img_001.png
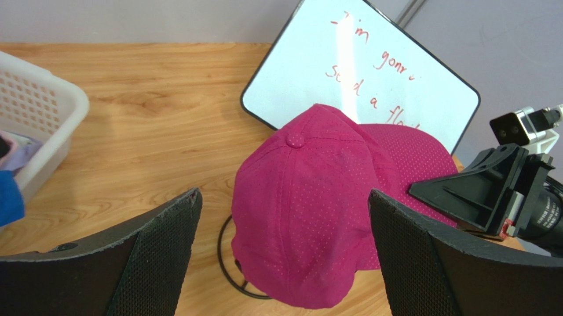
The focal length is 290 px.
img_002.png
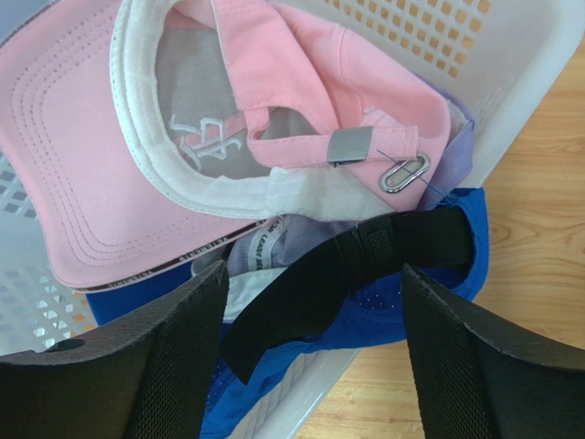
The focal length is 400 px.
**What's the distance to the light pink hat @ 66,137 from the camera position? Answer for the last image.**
25.3 centimetres.

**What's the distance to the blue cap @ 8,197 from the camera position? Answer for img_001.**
22.9 centimetres.

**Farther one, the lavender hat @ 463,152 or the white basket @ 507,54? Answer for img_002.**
The white basket.

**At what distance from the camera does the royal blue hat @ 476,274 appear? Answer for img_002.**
13.4 centimetres.

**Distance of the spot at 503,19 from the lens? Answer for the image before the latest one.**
62.9 centimetres.

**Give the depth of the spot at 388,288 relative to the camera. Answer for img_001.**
12.3 centimetres.

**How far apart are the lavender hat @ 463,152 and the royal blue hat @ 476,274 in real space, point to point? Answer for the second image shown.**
6.5 centimetres.

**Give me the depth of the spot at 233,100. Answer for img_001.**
56.4 centimetres.

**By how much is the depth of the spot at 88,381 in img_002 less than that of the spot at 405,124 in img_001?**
49.7 centimetres.

